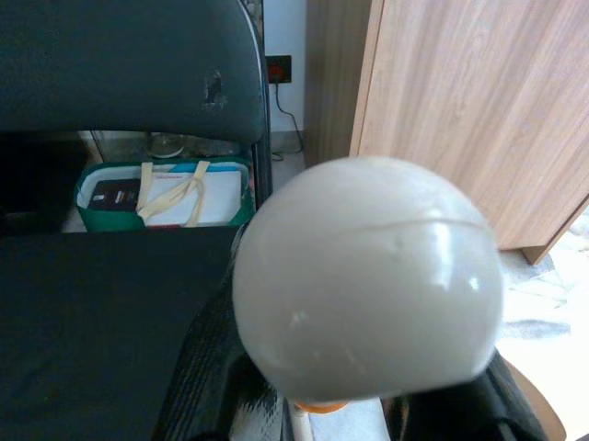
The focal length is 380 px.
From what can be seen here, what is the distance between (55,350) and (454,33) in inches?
24.39

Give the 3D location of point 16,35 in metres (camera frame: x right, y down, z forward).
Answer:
(-0.246, -0.160, 0.324)

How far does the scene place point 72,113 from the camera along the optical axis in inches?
14.03

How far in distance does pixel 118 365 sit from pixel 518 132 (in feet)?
2.292

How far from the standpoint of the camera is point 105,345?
0.395 metres

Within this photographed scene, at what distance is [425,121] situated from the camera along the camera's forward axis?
1.997 ft

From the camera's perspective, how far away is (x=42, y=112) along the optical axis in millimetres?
353

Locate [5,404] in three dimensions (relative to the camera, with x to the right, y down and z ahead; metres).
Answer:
(-0.277, 0.175, 0.352)

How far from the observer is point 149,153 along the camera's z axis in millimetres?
905

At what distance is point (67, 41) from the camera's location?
33.0 centimetres

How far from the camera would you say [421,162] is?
0.674m

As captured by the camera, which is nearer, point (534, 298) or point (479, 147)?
point (479, 147)

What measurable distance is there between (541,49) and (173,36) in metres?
0.515

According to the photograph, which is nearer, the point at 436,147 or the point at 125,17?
the point at 125,17

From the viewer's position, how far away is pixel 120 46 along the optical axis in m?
0.336

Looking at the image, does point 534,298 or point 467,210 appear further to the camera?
point 534,298

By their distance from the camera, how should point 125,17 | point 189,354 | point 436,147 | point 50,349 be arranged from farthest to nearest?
point 436,147 > point 50,349 > point 125,17 > point 189,354

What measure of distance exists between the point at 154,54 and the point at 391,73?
1.099 feet

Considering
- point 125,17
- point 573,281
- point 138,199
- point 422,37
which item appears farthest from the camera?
point 573,281

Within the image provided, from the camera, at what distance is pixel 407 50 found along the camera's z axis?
51.5 cm

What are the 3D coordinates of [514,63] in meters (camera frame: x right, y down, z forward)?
(0.320, -0.231, 0.553)

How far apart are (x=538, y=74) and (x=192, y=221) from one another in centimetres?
65.3

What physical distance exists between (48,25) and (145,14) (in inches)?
3.31
